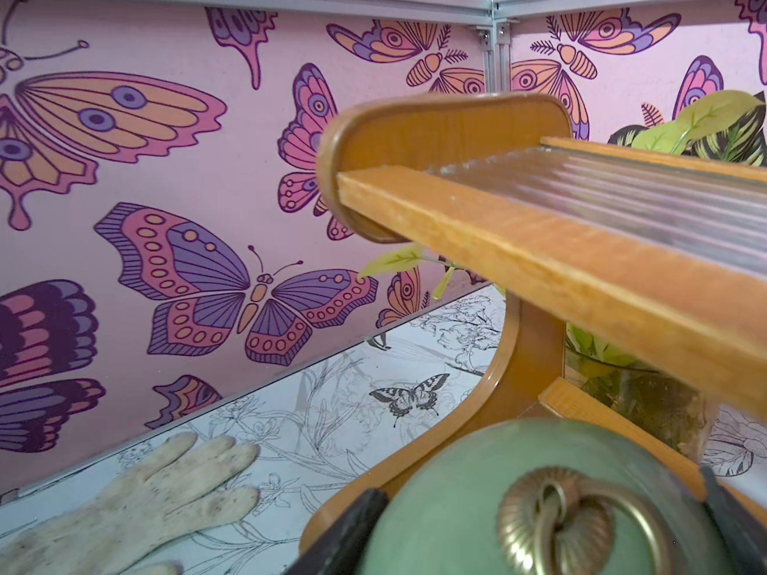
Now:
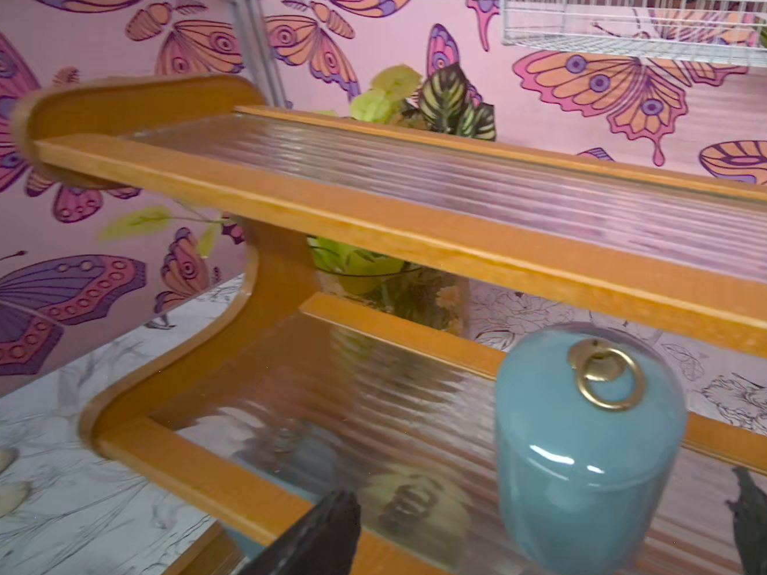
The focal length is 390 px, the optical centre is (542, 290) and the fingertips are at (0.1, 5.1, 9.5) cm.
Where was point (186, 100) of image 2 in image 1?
[498, 126]
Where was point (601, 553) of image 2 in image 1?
out of view
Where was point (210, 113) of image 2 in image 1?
[517, 146]
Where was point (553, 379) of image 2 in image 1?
out of view
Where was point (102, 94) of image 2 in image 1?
[419, 114]
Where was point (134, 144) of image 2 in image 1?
[438, 181]
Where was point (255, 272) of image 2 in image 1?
[510, 351]
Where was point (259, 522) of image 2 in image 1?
out of view
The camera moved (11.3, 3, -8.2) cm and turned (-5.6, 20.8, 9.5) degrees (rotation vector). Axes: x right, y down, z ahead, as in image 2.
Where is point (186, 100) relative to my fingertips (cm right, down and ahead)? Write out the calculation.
Same point in image 1: (498, 126)
Lens distortion: small
With the camera's turn undone = (498, 126) rotated by (5.6, -20.8, -9.5) degrees = (298, 77)
Shift in x = 298 - 186 = 112 px
Pixels from centre = 298 - 542 = -244 px
Depth = (focal length × move right - pixels from centre × move ahead) / shift = (390 × 11.3 - (-244) × (-8.2)) / 112 = (4407 - 2000.8) / 112 = 2406.2 / 112 = 21.5 cm
Right of the camera ≈ -19.7 cm
Down from the camera ≈ -9.8 cm
From the fingertips = (right, down, depth) - fingertips = (-19.7, -9.8, 21.5) - (0.1, 5.1, 9.5) = (-19.8, -14.9, 12.0) cm
If I closed now, would that point be between the fingertips? no
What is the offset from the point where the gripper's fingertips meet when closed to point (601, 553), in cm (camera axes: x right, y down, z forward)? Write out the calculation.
Same point in image 1: out of view, so can't triangulate
Depth ≈ 16.3 cm
Right of the camera ≈ 2.5 cm
Down from the camera ≈ 10.3 cm
From the fingertips = (right, down, depth) - fingertips = (2.5, 10.3, 16.3) - (0.1, 5.1, 9.5) = (2.4, 5.2, 6.8) cm
If I closed now, would that point be between the fingertips? no
